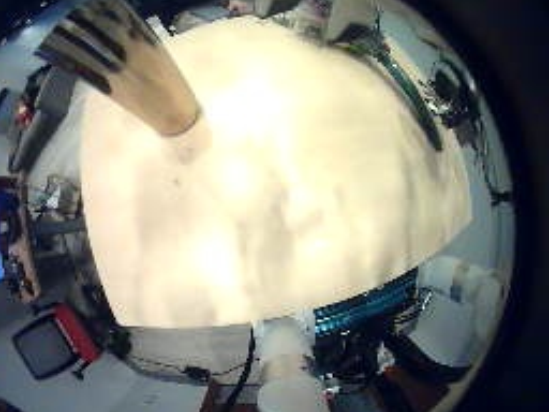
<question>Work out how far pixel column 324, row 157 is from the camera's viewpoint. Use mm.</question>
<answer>289 mm</answer>
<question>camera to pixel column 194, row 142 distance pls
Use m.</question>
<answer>0.263 m</answer>
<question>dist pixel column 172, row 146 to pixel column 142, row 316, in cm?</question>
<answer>38.9 cm</answer>
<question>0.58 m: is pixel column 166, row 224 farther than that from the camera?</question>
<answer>No</answer>
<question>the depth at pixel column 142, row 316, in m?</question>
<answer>0.225 m</answer>
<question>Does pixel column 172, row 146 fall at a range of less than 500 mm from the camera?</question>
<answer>Yes</answer>
